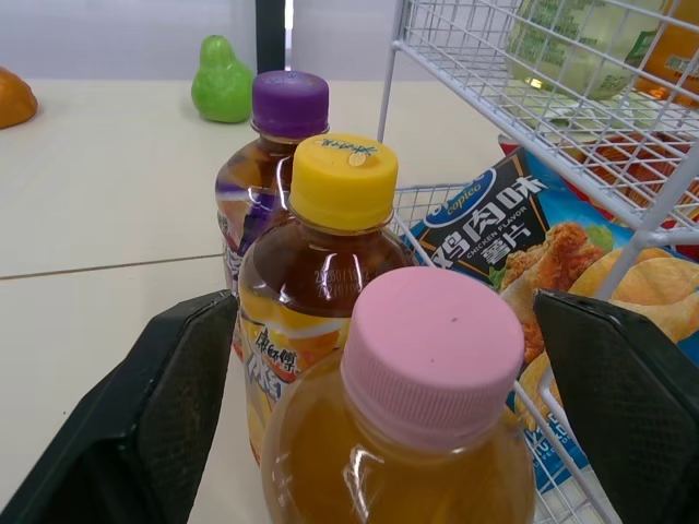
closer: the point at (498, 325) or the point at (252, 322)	the point at (498, 325)
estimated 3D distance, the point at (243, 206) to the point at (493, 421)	13 centimetres
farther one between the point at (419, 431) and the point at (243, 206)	the point at (243, 206)
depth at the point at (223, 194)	18 centimetres
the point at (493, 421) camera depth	7 centimetres
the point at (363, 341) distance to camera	7 centimetres
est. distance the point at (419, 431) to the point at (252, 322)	8 centimetres
